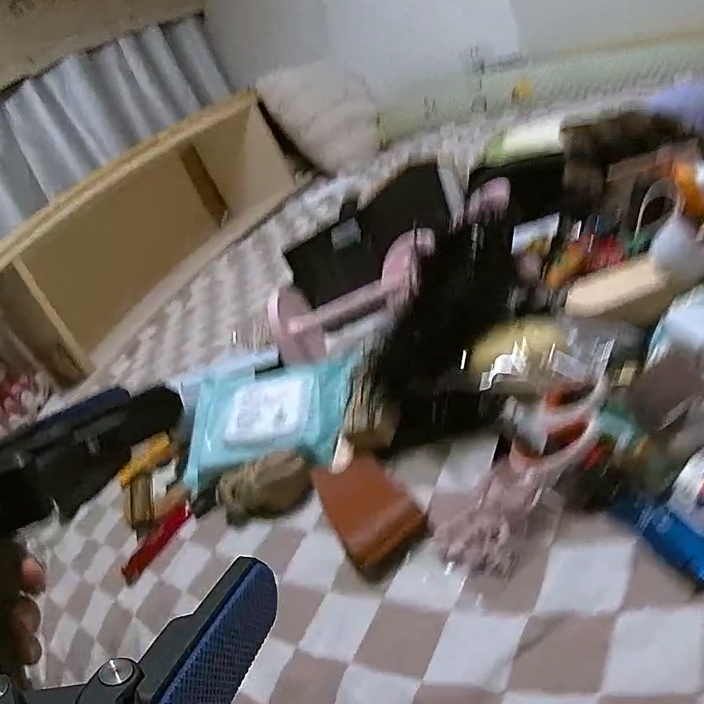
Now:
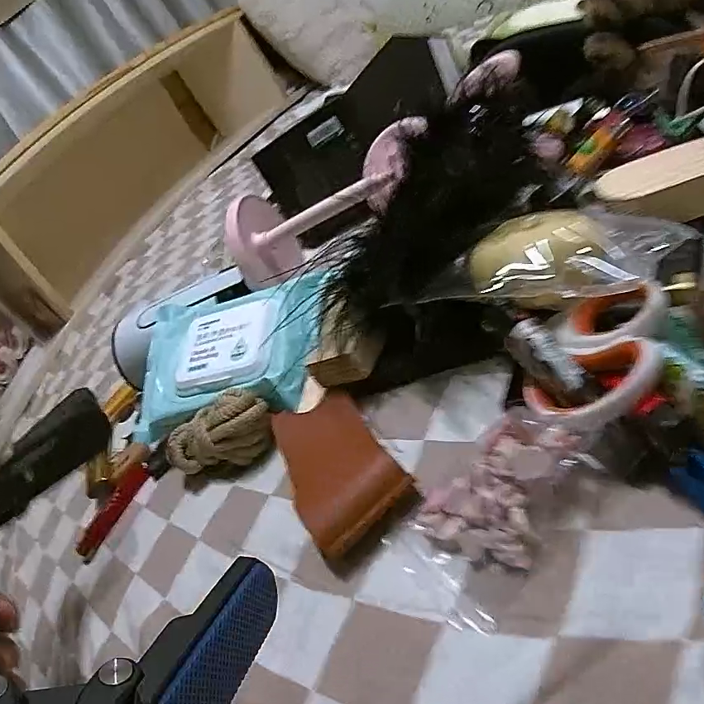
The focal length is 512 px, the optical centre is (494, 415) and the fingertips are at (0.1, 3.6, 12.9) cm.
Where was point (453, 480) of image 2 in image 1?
[457, 513]
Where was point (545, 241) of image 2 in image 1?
[524, 347]
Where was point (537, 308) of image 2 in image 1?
[518, 393]
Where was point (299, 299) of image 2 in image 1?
[329, 380]
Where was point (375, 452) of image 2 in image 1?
[397, 496]
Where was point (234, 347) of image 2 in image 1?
[275, 414]
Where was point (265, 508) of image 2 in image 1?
[305, 539]
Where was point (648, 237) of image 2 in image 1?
[602, 339]
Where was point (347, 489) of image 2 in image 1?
[374, 522]
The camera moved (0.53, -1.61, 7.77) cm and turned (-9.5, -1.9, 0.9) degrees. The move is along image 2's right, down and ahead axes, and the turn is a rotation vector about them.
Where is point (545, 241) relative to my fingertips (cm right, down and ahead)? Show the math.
Same point in image 1: (524, 347)
Lens distortion: too large to triangulate
Depth by eye ≈ 18.5 cm
Right of the camera ≈ 1.9 cm
Down from the camera ≈ -6.6 cm
From the fingertips = (right, down, depth) − fingertips = (1.9, -6.6, 18.5) − (0.1, 3.6, 12.9) = (1.8, -10.2, 5.6) cm
Would closing now pinch that exact spot? no
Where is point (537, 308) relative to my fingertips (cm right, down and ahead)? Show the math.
Same point in image 1: (518, 393)
Lens distortion: small
Corrected for the turn = (518, 393) rotated by (9.5, 1.9, -0.9) degrees = (535, 306)
Disparity in x = 535 − 537 = -2 px, too small to triangulate
Depth by eye ≈ 18.1 cm
Right of the camera = (x − centre x) × depth / focal length = (537 − 494) × 18.1 / 512 = 1.5 cm
Down from the camera = (y − centre y) × depth / focal length = (308 − 415) × 18.1 / 512 = -3.8 cm
From the fingertips = (right, down, depth) − fingertips = (1.5, -3.8, 18.1) − (0.1, 3.6, 12.9) = (1.4, -7.4, 5.2) cm
Would closing now pinch that exact spot? no
